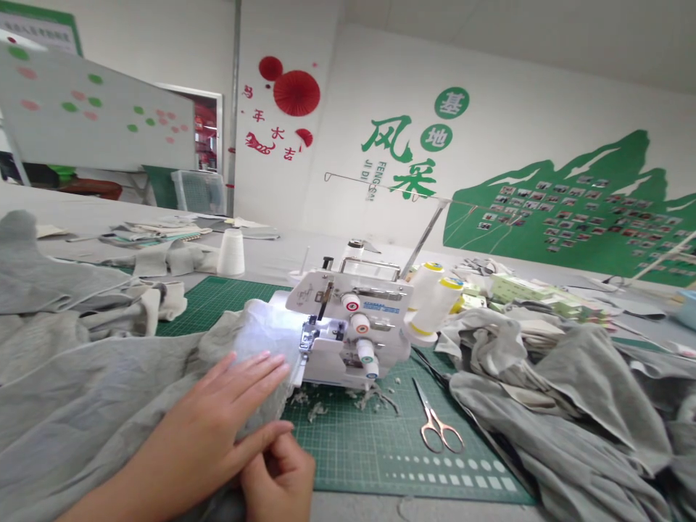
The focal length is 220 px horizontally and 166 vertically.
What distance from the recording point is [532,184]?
3.100m

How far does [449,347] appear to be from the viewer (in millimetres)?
499

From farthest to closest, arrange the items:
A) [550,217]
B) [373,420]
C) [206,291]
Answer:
[550,217], [206,291], [373,420]

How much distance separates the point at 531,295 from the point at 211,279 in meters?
0.968

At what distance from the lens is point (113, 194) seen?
3340 mm

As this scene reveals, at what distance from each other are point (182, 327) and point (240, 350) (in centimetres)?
23.8

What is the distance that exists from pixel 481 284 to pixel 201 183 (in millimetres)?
2908

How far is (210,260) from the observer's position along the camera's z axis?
2.386ft

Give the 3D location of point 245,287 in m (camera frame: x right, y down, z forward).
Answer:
(-0.284, 0.098, 0.606)

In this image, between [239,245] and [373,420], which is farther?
[239,245]

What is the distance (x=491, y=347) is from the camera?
453mm

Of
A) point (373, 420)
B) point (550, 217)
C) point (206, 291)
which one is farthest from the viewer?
point (550, 217)

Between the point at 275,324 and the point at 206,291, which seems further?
the point at 206,291

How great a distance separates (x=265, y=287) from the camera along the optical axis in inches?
24.72

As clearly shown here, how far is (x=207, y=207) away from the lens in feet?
8.890

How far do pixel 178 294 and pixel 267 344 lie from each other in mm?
354

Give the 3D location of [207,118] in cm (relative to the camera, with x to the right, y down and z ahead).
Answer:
(-176.3, -235.0, 268.7)

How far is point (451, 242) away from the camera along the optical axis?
3440 millimetres

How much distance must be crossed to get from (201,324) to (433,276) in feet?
1.523

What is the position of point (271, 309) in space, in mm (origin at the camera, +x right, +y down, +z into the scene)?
(-129, 107, 370)

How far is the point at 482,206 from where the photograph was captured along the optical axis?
333.0cm

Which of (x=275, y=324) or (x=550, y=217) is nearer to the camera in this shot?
(x=275, y=324)

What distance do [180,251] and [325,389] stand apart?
61.5 centimetres
